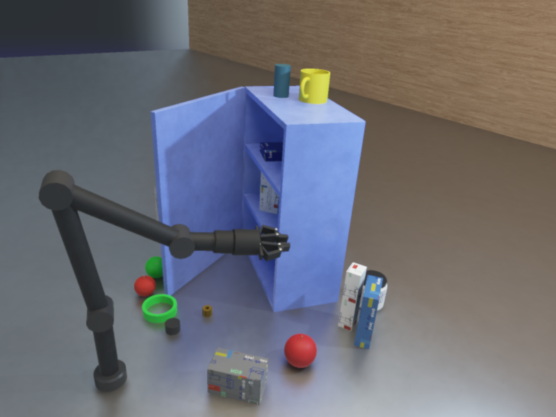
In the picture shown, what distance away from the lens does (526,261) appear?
1.565 meters

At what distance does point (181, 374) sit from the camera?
1.034m

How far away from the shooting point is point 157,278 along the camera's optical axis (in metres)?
1.355

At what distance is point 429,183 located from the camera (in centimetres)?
214.9

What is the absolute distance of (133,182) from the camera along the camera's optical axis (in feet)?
6.449

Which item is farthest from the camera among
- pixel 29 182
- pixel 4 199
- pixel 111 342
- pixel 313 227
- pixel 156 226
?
pixel 29 182

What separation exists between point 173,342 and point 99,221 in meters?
0.723

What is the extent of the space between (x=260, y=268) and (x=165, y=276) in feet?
1.022

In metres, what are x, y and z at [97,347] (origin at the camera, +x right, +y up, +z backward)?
(-0.386, -0.298, -0.938)

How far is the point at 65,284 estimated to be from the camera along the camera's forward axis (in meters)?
1.303

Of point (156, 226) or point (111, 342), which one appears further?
point (111, 342)

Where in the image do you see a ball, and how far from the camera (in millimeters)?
[154,267], 1317 millimeters

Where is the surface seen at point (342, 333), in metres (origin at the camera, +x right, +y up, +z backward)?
(0.176, -0.340, -1.185)

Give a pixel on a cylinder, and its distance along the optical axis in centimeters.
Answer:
[172, 326], 113.8 centimeters

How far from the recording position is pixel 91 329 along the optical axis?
0.893 m

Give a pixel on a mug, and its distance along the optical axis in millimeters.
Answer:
[314,86], 1163 millimeters

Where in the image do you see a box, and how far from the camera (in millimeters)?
(352, 296), 1149 millimeters

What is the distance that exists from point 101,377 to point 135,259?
51.7 centimetres

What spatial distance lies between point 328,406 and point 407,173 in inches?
60.10

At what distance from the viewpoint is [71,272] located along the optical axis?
135.5 centimetres

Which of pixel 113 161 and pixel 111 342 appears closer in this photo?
pixel 111 342
